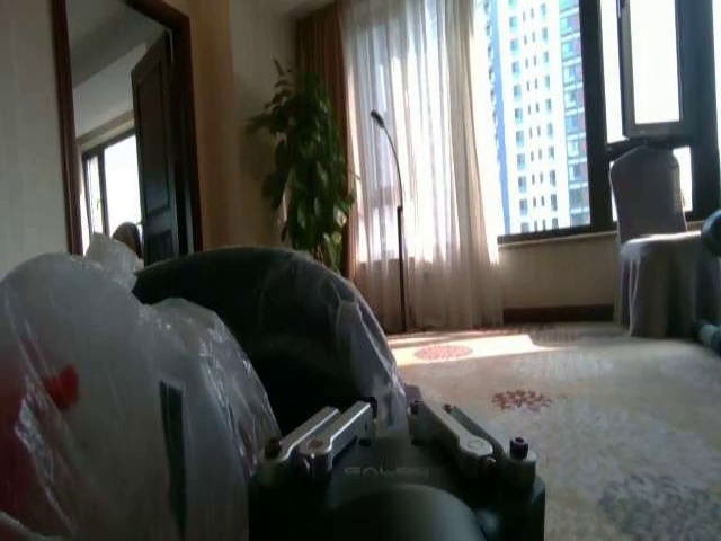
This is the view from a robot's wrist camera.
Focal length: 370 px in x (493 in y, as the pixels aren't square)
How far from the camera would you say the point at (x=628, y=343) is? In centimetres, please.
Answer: 196.8 centimetres
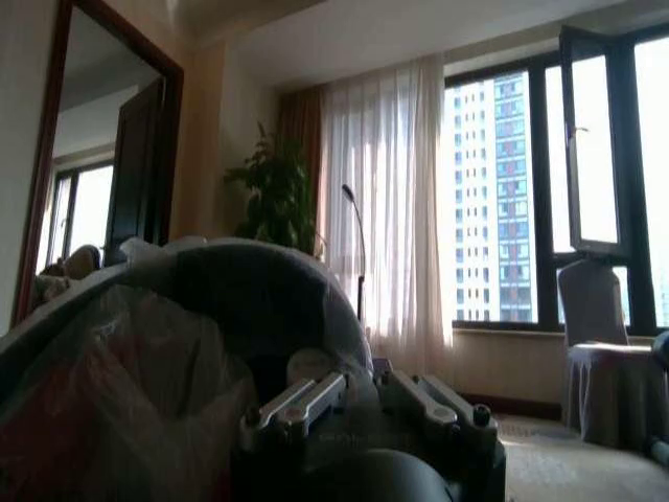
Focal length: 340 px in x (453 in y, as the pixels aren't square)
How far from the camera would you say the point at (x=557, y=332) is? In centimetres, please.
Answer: 260.8 centimetres
